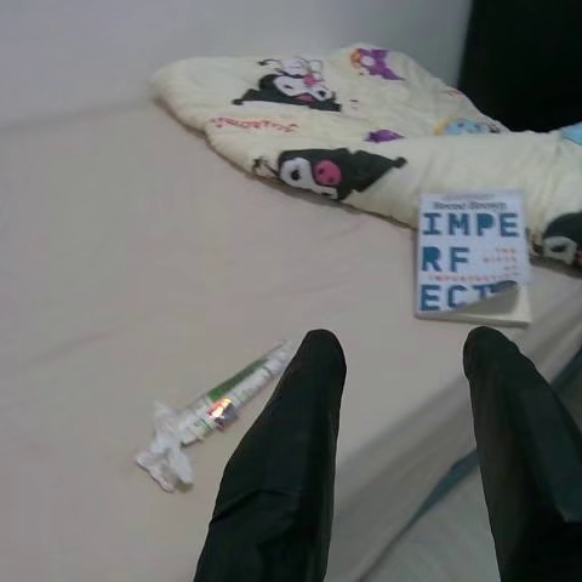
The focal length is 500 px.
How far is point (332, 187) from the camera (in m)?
0.769
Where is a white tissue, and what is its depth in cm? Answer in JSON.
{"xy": [164, 460], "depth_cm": 46.1}
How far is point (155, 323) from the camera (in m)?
0.586
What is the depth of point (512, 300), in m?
0.637
